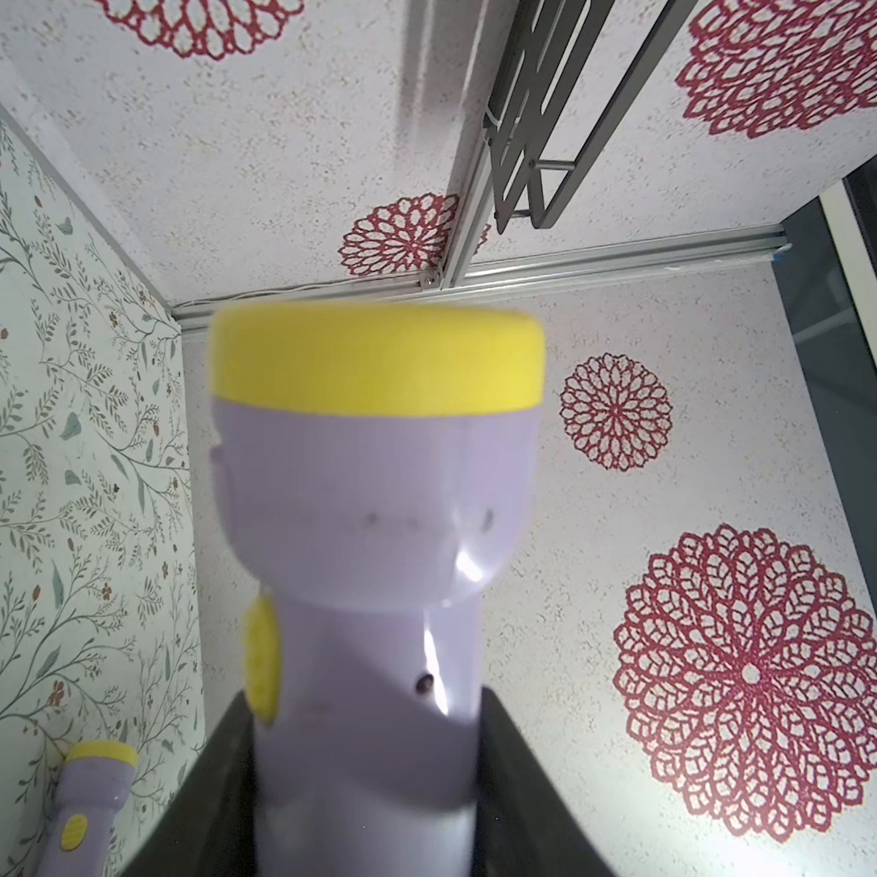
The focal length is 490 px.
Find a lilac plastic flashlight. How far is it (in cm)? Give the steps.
Location: (99, 765)
Opposite edges: (54, 803), (114, 818)
Apparent span = sqrt((114 - 54)**2 + (818 - 803)**2) = 62 px
True span ~ 3.7 cm
Distance from the camera = focal length * true span / apparent span = 490 * 3.7 / 62 = 29.2 cm
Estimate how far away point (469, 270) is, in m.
0.760
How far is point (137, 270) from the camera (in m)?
0.544
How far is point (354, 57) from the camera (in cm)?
40.1
